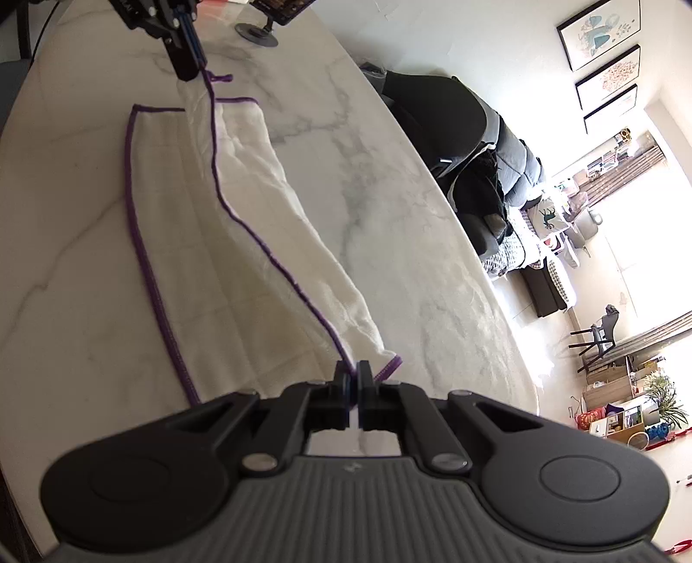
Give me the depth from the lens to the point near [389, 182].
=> About 41.2cm from the camera.
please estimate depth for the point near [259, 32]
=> Roughly 38.3cm.
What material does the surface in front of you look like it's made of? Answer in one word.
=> Marble
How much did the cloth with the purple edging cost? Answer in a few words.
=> Can't tell from the photo
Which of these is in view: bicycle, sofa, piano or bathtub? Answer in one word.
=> Sofa
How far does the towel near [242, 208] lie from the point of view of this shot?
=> Looks like 20.9cm.
